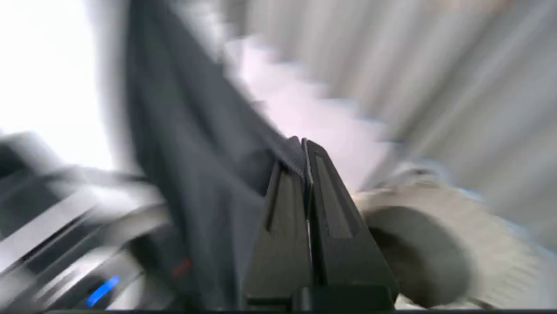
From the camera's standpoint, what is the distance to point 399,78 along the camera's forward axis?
133.8cm

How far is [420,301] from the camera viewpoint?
903 mm

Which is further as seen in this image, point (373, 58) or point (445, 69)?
point (373, 58)

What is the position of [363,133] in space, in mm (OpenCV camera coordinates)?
(468, -129, 1522)

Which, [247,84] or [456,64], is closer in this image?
[456,64]

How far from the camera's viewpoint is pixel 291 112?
1533mm

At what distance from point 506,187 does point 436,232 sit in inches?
23.61

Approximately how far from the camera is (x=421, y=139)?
4.457 ft

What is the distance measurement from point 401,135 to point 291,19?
0.868 meters

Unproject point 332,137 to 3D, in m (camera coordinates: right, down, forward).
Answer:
(0.288, -0.102, 1.467)

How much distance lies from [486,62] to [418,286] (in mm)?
843

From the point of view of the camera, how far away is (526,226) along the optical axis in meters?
1.228

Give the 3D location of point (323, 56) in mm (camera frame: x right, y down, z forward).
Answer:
(261, -558, 1568)

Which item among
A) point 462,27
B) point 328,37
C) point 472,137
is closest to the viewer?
point 462,27

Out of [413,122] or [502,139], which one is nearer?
[502,139]

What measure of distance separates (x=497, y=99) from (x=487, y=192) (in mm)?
455

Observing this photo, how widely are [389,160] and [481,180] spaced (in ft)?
1.362

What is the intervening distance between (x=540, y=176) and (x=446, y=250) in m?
0.570

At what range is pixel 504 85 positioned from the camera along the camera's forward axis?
41.26 inches

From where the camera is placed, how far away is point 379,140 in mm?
1500

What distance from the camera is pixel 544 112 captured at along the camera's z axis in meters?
1.009

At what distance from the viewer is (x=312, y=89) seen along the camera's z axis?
167.4 centimetres

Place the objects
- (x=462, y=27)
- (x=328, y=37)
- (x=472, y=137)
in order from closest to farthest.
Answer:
1. (x=462, y=27)
2. (x=472, y=137)
3. (x=328, y=37)
